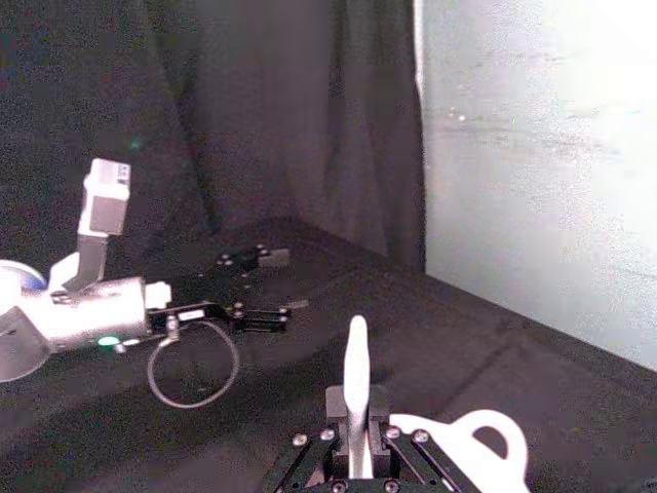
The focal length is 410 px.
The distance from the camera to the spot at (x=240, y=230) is 87.8 cm.
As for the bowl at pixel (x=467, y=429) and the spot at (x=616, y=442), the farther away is the spot at (x=616, y=442).
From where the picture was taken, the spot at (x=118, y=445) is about 38.7 cm away.
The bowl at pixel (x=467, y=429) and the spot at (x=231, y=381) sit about 23.6 cm from each other.
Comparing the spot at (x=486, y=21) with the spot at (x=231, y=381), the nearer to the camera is the spot at (x=231, y=381).
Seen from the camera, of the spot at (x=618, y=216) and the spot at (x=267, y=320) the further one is the spot at (x=618, y=216).
